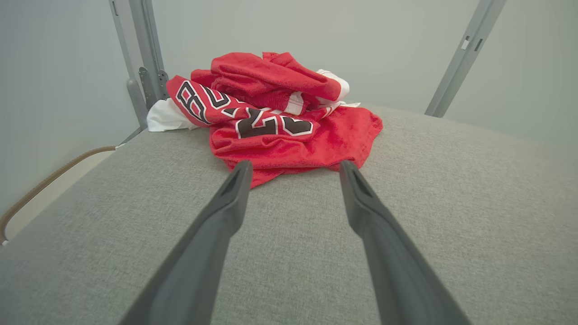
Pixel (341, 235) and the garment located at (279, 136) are 11 cm apart.
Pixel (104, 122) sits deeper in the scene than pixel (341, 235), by 40 cm.
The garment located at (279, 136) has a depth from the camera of 23 cm.
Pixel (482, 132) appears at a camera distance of 37 cm.
